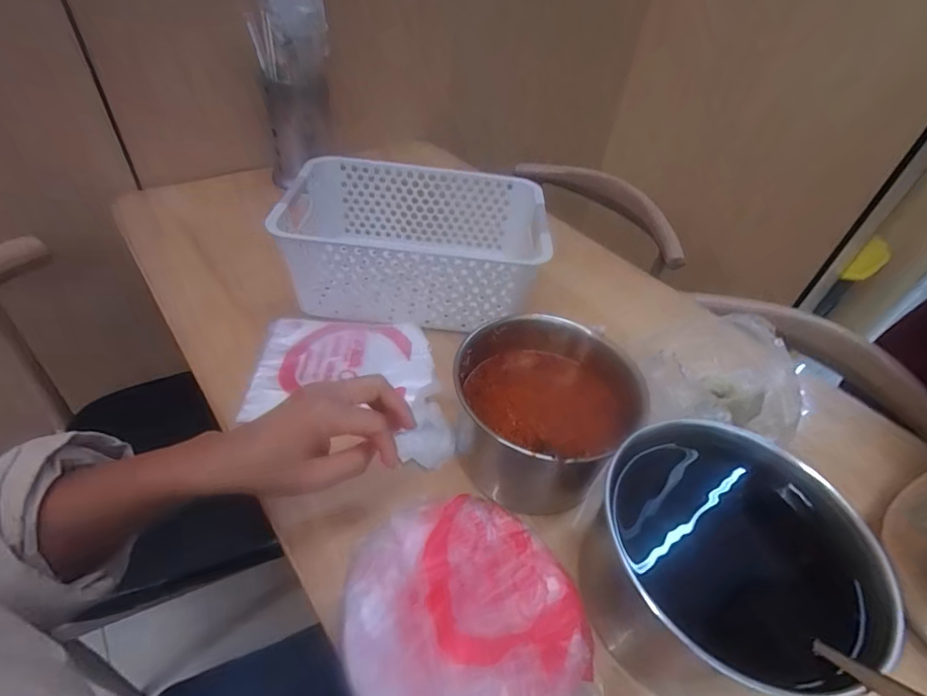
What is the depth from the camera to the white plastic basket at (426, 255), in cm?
58.4
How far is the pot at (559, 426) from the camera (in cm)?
42.9
